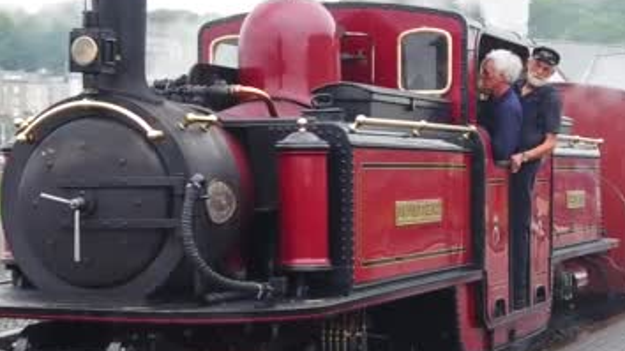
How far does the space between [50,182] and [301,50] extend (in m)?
1.83

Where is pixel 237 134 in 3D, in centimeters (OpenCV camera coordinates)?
(-42, -23, 682)

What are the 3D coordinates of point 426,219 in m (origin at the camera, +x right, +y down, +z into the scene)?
(0.72, 0.28, 7.67)

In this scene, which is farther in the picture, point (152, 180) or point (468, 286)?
point (468, 286)

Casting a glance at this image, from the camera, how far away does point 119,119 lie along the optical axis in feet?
20.8

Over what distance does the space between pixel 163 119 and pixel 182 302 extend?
37.8 inches

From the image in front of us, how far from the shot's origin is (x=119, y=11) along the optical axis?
640cm

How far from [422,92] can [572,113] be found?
5.79 metres

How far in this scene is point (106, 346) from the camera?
21.0 ft

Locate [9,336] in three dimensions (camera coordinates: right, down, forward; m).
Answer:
(-2.74, 1.46, 10.90)

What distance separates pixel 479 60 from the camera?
8670 mm

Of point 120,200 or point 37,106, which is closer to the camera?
point 120,200

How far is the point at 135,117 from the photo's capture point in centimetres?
626

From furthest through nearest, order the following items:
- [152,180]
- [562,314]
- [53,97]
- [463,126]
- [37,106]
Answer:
[37,106] → [53,97] → [562,314] → [463,126] → [152,180]

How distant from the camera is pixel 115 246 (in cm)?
635

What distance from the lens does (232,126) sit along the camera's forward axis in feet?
22.3

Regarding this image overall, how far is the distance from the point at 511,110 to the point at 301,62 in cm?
191

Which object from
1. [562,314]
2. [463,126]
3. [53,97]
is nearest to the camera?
[463,126]

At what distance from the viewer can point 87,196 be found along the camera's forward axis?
6366mm

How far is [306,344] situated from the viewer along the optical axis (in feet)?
23.5

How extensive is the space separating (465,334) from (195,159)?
2.82 m

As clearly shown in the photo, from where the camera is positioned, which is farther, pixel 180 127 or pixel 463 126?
pixel 463 126

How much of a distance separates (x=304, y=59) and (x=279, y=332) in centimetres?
173
